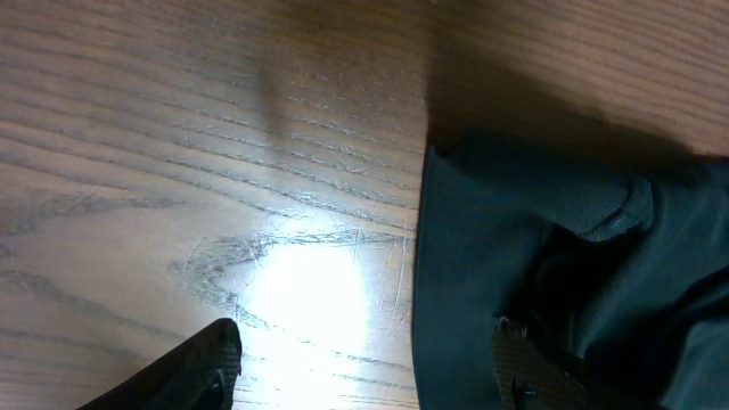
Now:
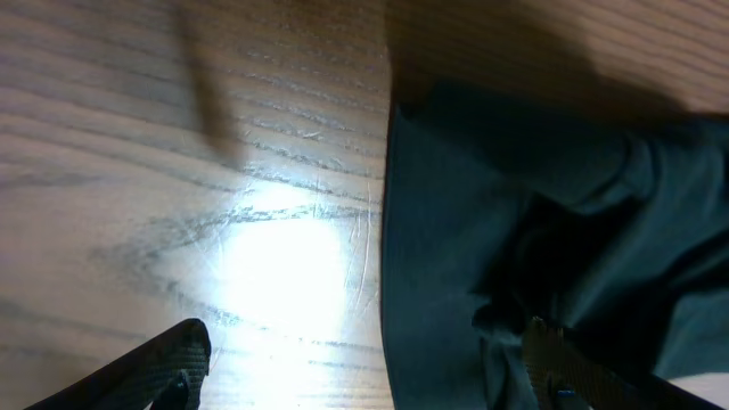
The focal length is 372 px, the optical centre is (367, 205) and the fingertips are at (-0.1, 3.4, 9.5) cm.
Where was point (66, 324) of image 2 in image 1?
[142, 326]
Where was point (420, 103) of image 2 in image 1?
[452, 145]
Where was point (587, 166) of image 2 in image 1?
[595, 200]
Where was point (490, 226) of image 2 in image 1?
[512, 253]
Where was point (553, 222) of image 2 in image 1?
[569, 250]
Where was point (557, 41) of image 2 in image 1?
[569, 94]
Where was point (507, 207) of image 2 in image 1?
[528, 237]
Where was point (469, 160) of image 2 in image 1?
[493, 193]
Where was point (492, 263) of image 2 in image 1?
[515, 288]
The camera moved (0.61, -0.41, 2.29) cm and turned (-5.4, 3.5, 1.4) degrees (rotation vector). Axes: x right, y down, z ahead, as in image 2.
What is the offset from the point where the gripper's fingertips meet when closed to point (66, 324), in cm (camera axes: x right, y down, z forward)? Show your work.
Match in image 1: (142, 326)
Lens distortion: small
Corrected for the turn = (142, 326) rotated by (5.4, -3.5, -1.4) degrees = (119, 298)
Parallax in x = 119 - 66 = 53 px
Pixels from centre = 119 - 367 = -248 px
Depth = (focal length * move right - pixels from centre * move ahead) / parallax = (372 * 0.61 - (-248) * 2.29) / 53 = (226.92 - (-567.92)) / 53 = 794.84 / 53 = 15.0 cm
Right of the camera: about -12.3 cm
Down from the camera: about 4.9 cm
Offset = (right, down, depth) - fingertips = (-12.3, 4.9, 15.0) - (-0.1, 3.4, 9.5) = (-12.2, 1.5, 5.5) cm
Is that point where the fingertips would close? no
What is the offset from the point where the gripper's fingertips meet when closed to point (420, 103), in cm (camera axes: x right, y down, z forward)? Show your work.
Match in image 1: (452, 145)
Lens distortion: small
Corrected for the turn = (452, 145) rotated by (5.4, -3.5, -1.4) degrees = (428, 107)
Parallax in x = 428 - 420 = 8 px, too small to triangulate
Estimated depth: about 13.7 cm
Right of the camera = (x - centre x) * depth / focal length = (420 - 367) * 13.7 / 372 = 2.0 cm
Down from the camera = (y - centre y) * depth / focal length = (103 - 205) * 13.7 / 372 = -3.8 cm
Offset = (right, down, depth) - fingertips = (2.0, -3.8, 13.7) - (-0.1, 3.4, 9.5) = (2.1, -7.2, 4.2) cm
Is that point where the fingertips would close? no
